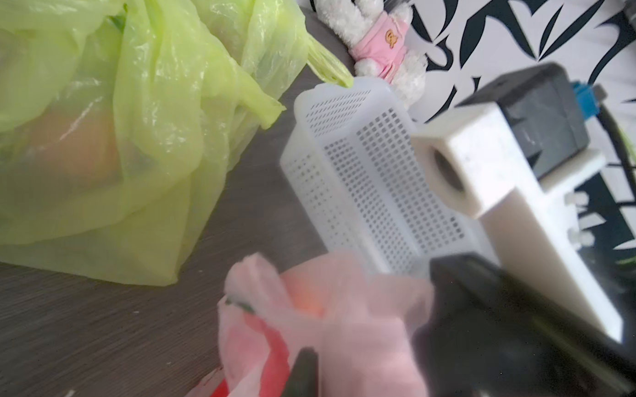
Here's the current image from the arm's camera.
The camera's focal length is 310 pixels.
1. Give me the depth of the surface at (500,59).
Approximately 0.654 m.
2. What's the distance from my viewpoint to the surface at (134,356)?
Approximately 0.257 m.
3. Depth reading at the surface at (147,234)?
Approximately 0.233 m.
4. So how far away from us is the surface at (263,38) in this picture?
Approximately 0.272 m.
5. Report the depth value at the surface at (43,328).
Approximately 0.231 m.
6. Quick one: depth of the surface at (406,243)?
Approximately 0.566 m.
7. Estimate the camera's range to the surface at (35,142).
Approximately 0.155 m.
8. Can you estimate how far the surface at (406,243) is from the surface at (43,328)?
Approximately 0.493 m.
